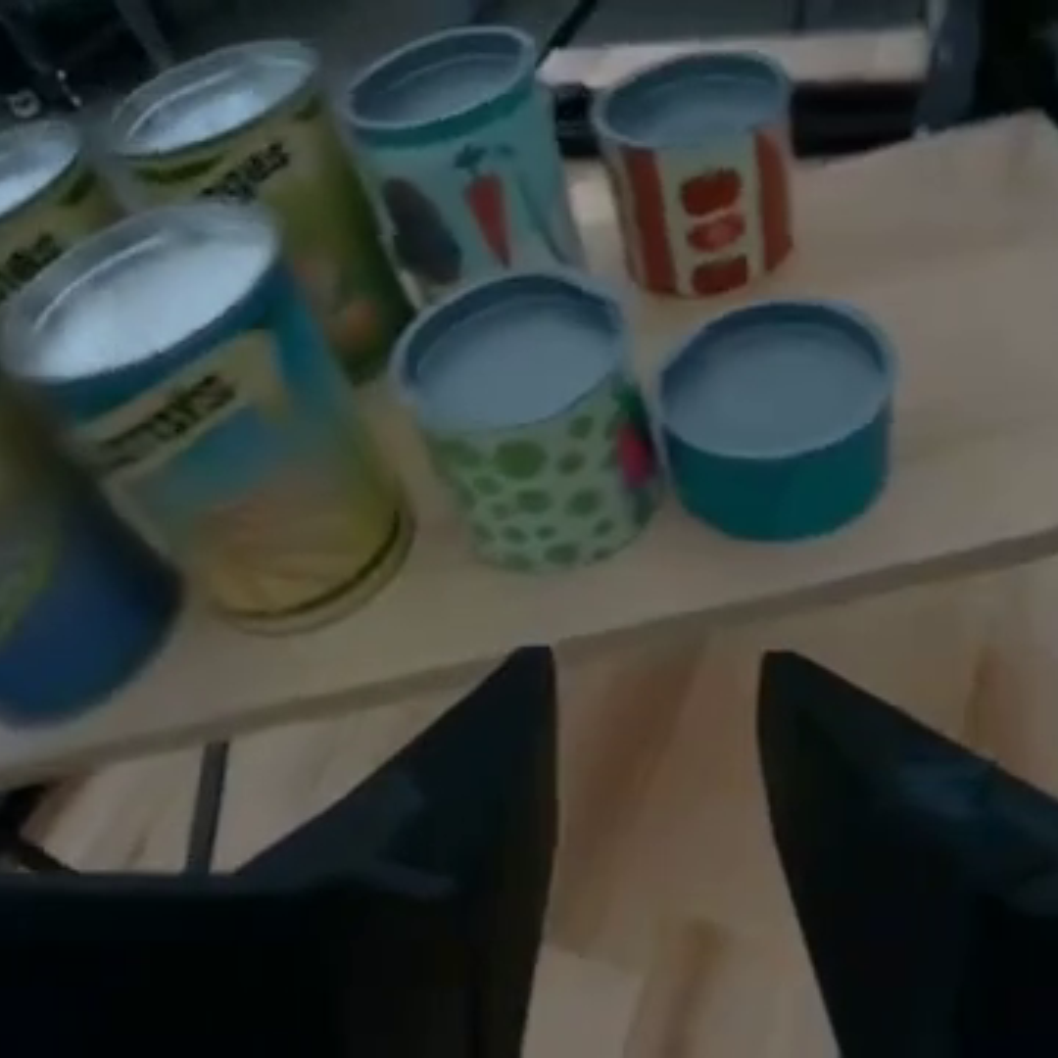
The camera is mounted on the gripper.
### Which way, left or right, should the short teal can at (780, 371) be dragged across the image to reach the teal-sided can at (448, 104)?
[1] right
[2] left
[2] left

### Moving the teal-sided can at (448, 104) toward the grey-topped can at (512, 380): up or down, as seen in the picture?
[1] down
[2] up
[1] down

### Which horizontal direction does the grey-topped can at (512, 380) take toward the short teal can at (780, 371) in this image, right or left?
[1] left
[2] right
[2] right

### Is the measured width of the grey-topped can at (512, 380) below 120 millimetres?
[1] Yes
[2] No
[1] Yes

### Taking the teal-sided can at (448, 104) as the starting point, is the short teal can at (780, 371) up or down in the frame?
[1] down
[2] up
[1] down

